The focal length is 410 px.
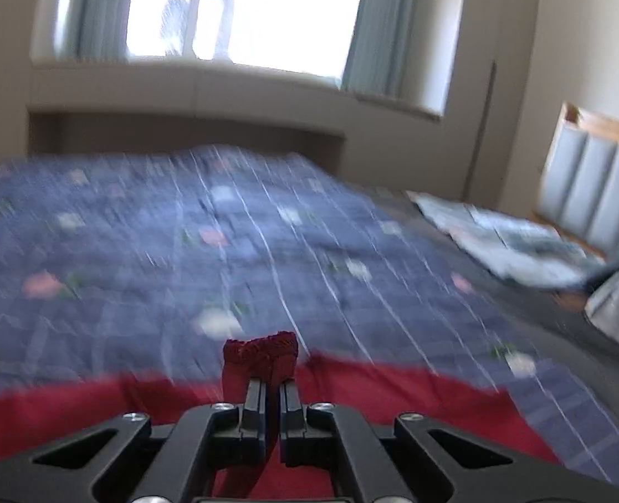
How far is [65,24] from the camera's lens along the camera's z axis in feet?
4.816

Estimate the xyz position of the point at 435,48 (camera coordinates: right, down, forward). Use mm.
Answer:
(664, -1052, 1867)

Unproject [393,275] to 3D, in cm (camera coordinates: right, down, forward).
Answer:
(12.4, 3.4, 59.4)

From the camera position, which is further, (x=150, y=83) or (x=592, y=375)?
(x=150, y=83)

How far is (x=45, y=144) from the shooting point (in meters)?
1.473

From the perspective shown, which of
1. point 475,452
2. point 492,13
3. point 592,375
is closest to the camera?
point 475,452

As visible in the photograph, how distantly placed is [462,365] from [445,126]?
5.548ft

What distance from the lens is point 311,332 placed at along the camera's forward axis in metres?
0.411

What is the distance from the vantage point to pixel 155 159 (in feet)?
3.579

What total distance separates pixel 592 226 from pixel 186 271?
1.493 meters

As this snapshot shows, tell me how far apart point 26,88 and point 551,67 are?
2412mm

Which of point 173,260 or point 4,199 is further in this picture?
point 4,199

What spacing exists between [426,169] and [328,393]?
1758mm

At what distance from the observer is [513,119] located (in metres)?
1.940

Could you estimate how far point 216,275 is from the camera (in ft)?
1.681

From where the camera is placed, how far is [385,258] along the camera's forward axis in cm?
65.2

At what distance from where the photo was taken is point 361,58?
203.0 centimetres

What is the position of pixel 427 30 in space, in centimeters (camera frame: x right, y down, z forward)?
(65.3, -119.6, 192.6)

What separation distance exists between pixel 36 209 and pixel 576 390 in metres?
0.856

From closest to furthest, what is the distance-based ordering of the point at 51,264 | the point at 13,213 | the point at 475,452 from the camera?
the point at 475,452 → the point at 51,264 → the point at 13,213

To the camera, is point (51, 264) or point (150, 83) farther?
point (150, 83)

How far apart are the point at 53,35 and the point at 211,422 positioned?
197.5 centimetres

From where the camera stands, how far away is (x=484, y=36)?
5.636 feet
